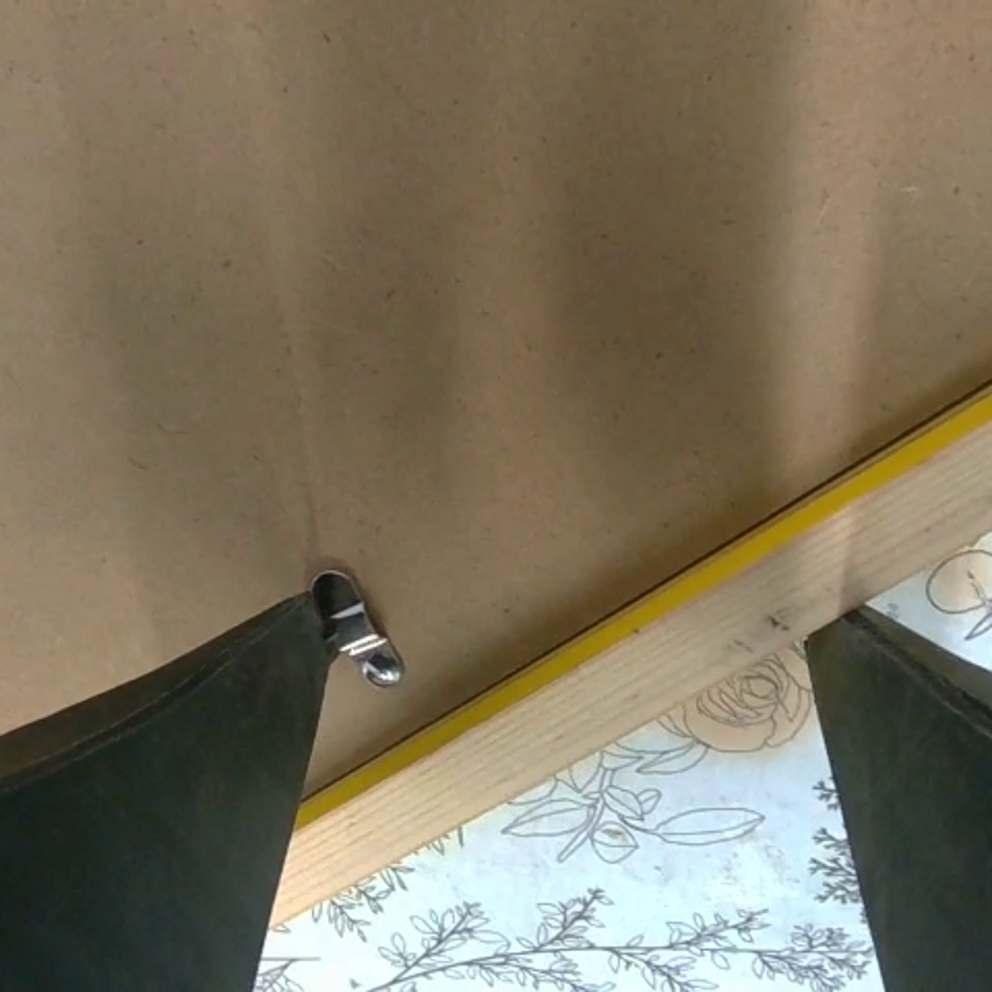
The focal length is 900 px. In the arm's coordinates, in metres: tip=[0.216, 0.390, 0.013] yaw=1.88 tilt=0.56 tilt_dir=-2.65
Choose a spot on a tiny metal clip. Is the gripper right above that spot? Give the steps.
Tiny metal clip: at (358, 641)
Spot straight below the gripper: (567, 612)
Error right in the picture ≈ -0.035 m
Error up in the picture ≈ -0.006 m
Picture right, in the arm's axes = (cos(yaw), sin(yaw)) = (cos(1.88), sin(1.88)) = (-0.304, 0.953)
Picture up, in the arm's axes = (-sin(yaw), cos(yaw)) = (-0.953, -0.304)
Move = error right × picture right + error up × picture up = -0.035 × (-0.304, 0.953) + (-0.006) × (-0.953, -0.304) = (0.016, -0.032) m
Goal = tip + move = (0.216, 0.390) + (0.016, -0.032) = (0.232, 0.358) m
Length of the move = √(0.016² + (-0.032)²) = 0.036 m
Lined up (within 0.02 m)? 0.036 ≥ 0.02, so no
